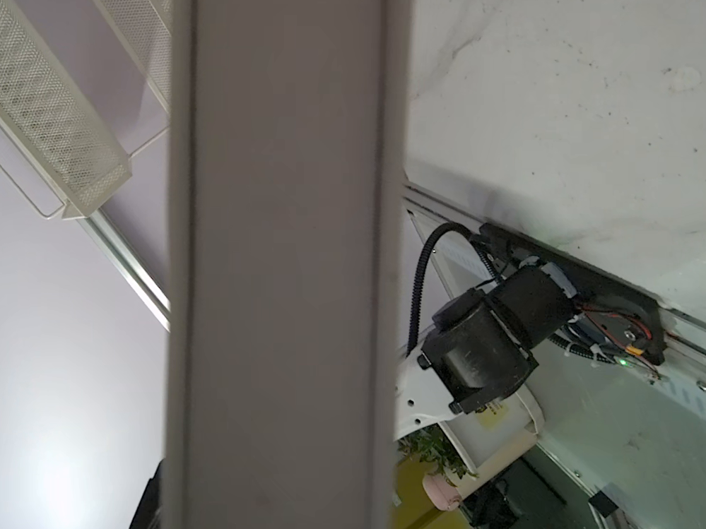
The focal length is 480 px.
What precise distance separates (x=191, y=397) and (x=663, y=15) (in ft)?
0.963

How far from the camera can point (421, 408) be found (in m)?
0.487

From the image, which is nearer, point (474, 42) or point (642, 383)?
point (474, 42)

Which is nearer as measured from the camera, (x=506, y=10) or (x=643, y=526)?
(x=506, y=10)

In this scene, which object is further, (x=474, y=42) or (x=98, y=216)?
(x=98, y=216)

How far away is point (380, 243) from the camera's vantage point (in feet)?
0.203

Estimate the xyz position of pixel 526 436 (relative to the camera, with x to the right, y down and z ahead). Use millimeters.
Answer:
(271, 260, 863)

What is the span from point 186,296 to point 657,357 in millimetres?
470

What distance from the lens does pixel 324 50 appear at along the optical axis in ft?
0.185

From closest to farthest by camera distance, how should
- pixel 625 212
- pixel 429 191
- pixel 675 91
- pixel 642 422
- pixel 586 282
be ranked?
pixel 675 91 < pixel 625 212 < pixel 586 282 < pixel 642 422 < pixel 429 191

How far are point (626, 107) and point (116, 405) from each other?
0.715 meters

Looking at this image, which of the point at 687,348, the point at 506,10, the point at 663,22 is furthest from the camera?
the point at 687,348

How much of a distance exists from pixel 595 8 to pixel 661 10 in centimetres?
3.6

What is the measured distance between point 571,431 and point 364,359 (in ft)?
2.604

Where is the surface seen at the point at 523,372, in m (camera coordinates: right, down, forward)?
(0.144, 0.088, 0.466)

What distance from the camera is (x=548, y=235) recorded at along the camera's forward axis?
48.7cm

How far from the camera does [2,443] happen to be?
64.3cm

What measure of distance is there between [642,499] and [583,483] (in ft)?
0.629

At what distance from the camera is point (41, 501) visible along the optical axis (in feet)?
2.313

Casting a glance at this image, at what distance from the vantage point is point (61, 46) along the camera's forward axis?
1.624ft

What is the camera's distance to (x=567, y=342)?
583 millimetres

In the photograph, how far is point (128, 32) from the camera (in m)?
0.505

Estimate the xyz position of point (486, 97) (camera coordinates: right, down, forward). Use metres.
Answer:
(0.108, -0.134, 0.424)
